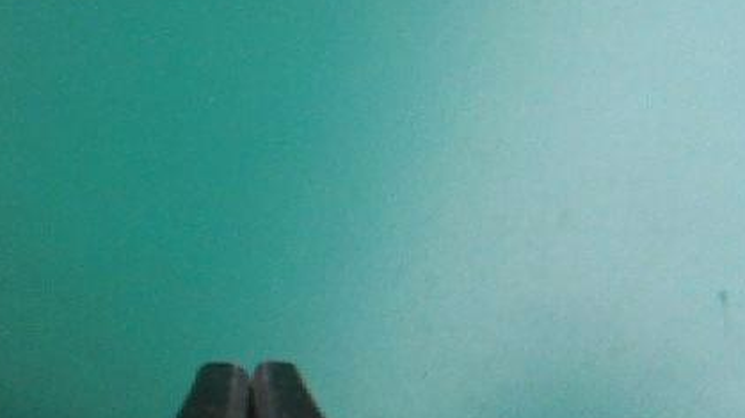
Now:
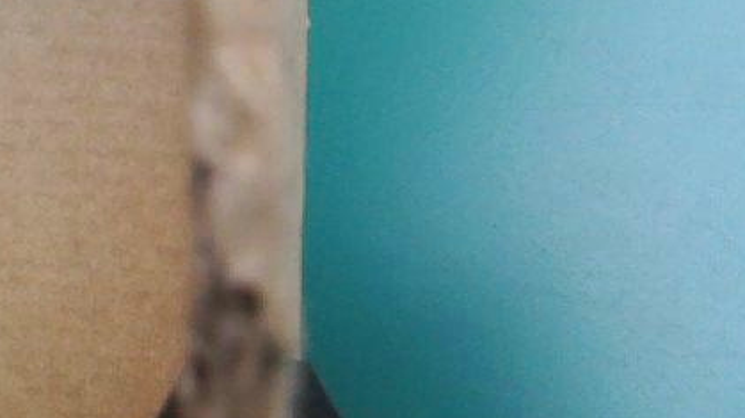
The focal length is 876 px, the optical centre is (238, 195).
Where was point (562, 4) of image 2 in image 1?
[485, 112]
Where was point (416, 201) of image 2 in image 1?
[333, 355]
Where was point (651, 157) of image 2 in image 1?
[598, 301]
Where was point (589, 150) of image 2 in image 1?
[526, 292]
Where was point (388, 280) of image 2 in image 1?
out of view
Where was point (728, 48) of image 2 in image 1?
[678, 167]
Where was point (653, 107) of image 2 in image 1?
[596, 239]
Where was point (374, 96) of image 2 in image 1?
[278, 227]
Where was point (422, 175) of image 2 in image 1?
[338, 322]
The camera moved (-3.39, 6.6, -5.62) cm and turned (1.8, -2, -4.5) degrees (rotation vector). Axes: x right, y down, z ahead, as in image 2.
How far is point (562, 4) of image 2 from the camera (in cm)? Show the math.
Same point in image 1: (485, 112)
Lens distortion: small
With the camera's turn undone = (485, 112) rotated by (-1.8, 2, 4.5) degrees = (522, 160)
Shift in y = 160 - 4 = 156 px
Pixels from centre = 160 - 195 = -35 px
Depth = (focal length * move down - pixels from centre * move ahead) / shift = (876 * 6.6 - (-35) * (-5.62)) / 156 = (5781.6 - 196.7) / 156 = 5584.9 / 156 = 35.8 cm
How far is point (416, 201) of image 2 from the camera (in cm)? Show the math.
Same point in image 1: (333, 355)
Lens distortion: small
With the camera's turn undone = (333, 355) rotated by (-1.8, 2, 4.5) degrees = (351, 393)
Shift in y = 393 - 201 = 192 px
Pixels from centre = 393 - 195 = 198 px
Depth = (focal length * move down - pixels from centre * move ahead) / shift = (876 * 6.6 - 198 * (-5.62)) / 192 = (5781.6 - (-1112.76)) / 192 = 6894.36 / 192 = 35.9 cm
